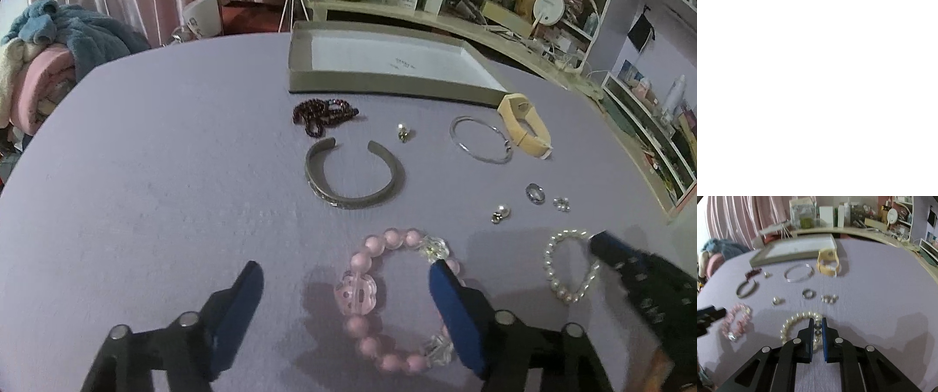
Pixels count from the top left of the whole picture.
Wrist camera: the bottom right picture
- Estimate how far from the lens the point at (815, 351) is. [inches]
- 4.7 inches
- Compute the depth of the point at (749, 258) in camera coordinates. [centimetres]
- 38.8 centimetres
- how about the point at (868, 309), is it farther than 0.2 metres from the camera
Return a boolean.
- False
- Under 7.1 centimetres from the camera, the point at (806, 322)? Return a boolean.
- False
